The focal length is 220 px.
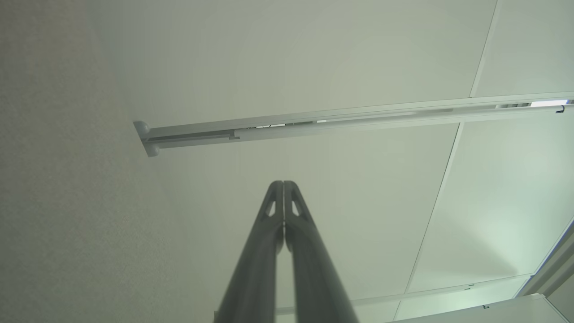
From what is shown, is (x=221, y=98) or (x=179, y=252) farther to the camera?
(x=221, y=98)

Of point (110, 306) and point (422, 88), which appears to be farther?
point (422, 88)

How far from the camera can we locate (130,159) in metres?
0.346

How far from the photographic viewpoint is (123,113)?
348mm

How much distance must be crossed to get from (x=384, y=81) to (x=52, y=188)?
2.399 feet

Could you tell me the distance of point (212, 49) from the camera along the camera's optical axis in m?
0.565

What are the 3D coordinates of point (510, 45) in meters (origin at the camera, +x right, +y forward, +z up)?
(0.662, 0.610, 0.373)

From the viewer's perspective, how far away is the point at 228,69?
0.593m

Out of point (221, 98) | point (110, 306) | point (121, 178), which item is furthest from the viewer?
point (221, 98)

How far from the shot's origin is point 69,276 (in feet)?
0.700

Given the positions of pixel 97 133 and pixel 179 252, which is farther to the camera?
pixel 179 252

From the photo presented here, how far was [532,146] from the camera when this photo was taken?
79.0cm

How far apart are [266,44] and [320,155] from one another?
0.371 meters

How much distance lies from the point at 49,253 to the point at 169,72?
0.527 metres

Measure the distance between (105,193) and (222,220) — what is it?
60.0 centimetres

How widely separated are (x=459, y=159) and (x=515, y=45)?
0.382 meters

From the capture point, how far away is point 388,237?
966mm

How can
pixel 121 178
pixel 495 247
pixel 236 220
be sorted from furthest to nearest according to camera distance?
1. pixel 495 247
2. pixel 236 220
3. pixel 121 178

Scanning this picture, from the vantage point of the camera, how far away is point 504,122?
0.735m

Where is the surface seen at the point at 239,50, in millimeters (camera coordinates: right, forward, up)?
(-124, 572, 316)

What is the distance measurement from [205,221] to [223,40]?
626 mm

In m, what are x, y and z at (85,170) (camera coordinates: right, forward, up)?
(-0.239, 0.254, 0.002)

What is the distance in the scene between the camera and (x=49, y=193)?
0.672 ft
